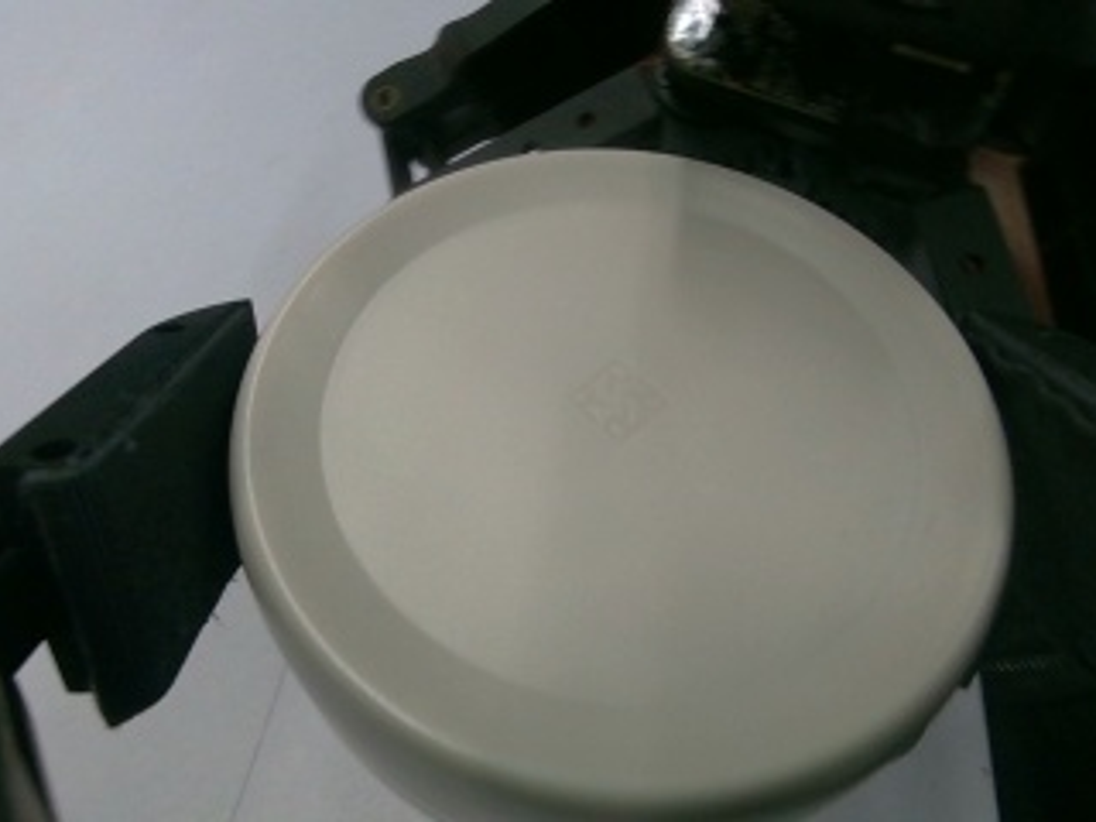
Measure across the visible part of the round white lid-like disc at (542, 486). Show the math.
True span ≈ 7.4 cm
Edges: (231, 486), (1008, 486)
Span in the image = 1008 - 231 = 777 px
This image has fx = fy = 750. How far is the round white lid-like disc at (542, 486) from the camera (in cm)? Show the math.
Depth = focal length × true span / span in the image = 750 × 7.4 / 777 = 7.1 cm
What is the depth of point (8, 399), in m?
0.264
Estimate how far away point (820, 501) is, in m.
0.070
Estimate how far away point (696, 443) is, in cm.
7.3
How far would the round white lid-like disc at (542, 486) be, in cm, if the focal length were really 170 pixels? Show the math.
Depth = focal length × true span / span in the image = 170 × 7.4 / 777 = 1.6 cm
